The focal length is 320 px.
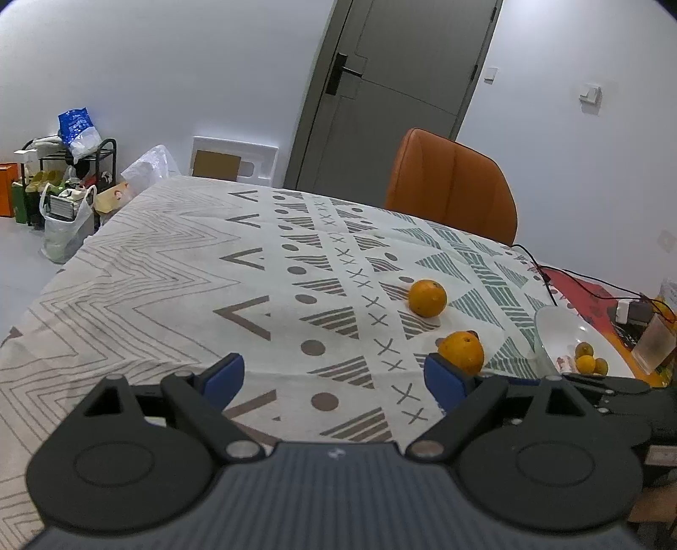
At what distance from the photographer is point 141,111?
1.231 meters

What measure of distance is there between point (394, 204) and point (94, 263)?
60.8cm

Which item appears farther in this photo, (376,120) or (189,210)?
(376,120)

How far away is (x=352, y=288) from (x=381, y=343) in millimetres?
65

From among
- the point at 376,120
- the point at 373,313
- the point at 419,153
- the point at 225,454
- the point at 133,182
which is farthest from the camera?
the point at 376,120

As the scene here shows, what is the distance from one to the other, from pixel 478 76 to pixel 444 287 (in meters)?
1.719

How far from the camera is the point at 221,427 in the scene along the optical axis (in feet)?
0.215

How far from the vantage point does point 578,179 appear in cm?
85.2

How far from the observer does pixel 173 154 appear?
1.411 meters

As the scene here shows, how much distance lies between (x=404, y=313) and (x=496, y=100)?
1587mm

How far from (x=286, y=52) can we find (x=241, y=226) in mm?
1391

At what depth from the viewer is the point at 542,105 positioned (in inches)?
38.87

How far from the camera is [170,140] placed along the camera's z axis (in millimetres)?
1370

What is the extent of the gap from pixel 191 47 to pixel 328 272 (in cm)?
156.2

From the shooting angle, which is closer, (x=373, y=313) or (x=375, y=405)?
(x=375, y=405)

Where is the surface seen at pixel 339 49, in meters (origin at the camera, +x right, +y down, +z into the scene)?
(0.019, -1.160, 1.255)

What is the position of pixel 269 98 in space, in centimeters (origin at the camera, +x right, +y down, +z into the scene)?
(-33.1, -92.1, 136.2)

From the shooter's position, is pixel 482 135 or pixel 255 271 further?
pixel 482 135

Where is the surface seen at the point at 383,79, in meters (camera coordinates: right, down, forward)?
(0.254, -1.058, 1.383)

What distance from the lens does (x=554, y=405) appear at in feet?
0.247

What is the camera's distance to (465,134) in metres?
1.545

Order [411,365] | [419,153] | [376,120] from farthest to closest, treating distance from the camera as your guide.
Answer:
1. [376,120]
2. [419,153]
3. [411,365]

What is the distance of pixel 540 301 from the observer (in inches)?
16.50
